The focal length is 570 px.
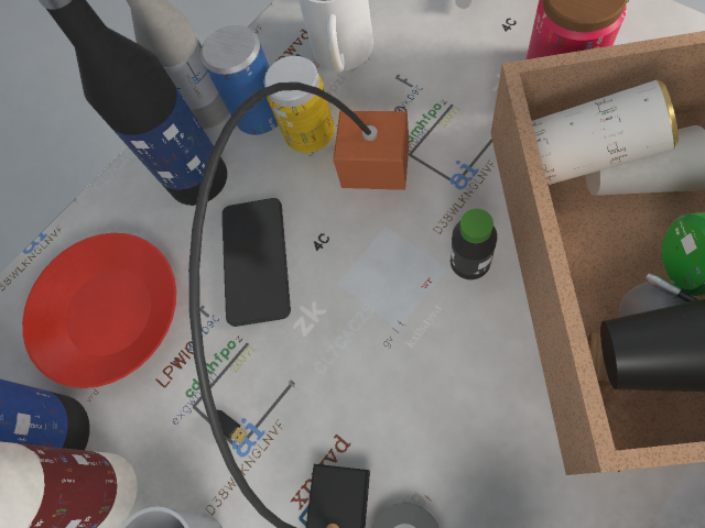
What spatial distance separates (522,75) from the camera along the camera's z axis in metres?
0.561

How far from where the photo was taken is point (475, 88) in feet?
2.293

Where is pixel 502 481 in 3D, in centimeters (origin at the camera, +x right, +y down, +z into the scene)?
(14.1, 20.4, 53.7)

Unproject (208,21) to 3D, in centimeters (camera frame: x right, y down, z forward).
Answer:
(-52.0, -87.9, 207.0)

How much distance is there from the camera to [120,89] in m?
0.505

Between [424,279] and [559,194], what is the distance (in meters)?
0.178

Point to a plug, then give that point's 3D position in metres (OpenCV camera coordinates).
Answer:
[231, 427], at (-0.122, 0.165, 0.578)

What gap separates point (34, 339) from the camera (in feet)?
2.070

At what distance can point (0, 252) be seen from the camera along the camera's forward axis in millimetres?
1826

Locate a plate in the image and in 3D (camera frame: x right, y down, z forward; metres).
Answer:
[99,310], at (-0.288, 0.053, 0.651)

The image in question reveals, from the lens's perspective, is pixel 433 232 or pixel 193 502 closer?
pixel 193 502

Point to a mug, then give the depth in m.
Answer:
(346, 29), 0.671 m

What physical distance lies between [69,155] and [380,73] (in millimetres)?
1563

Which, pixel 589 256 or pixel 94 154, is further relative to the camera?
pixel 94 154

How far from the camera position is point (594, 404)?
1.439ft

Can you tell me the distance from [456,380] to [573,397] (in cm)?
13.1

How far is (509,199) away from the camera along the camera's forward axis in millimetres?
618

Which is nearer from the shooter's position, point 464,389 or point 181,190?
point 464,389

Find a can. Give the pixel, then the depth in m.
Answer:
(607, 132), 0.519 m

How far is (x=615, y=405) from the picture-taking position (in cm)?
54.5

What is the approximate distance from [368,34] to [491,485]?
0.533m
